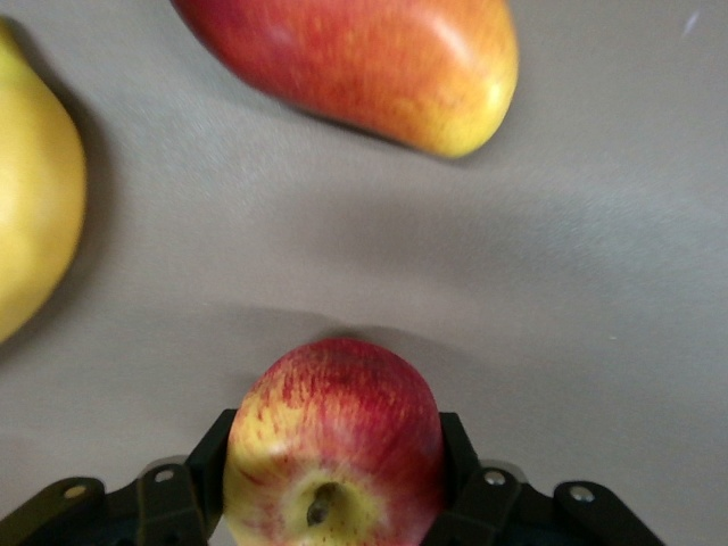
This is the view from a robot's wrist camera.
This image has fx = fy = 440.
the surface at (551, 250) to the surface at (470, 469) depth separation:
6.1 cm
straight-line distance the apple @ (336, 438) to the surface at (482, 193):
10.8 cm
